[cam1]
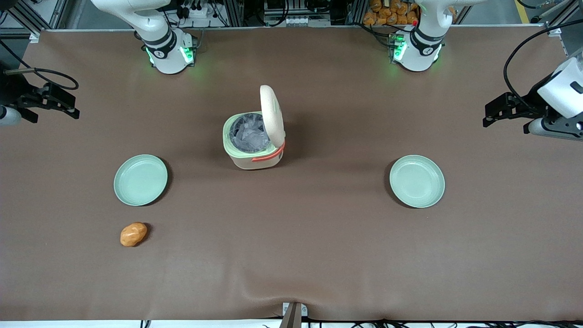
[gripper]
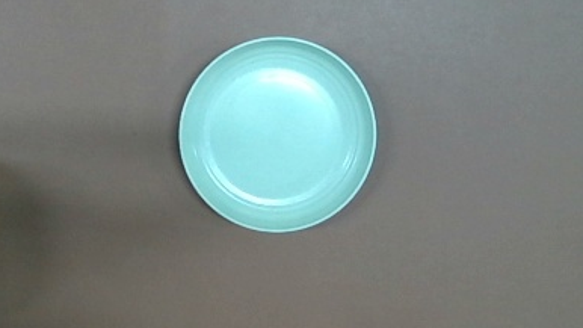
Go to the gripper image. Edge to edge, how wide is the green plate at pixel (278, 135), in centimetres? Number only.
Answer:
19.8
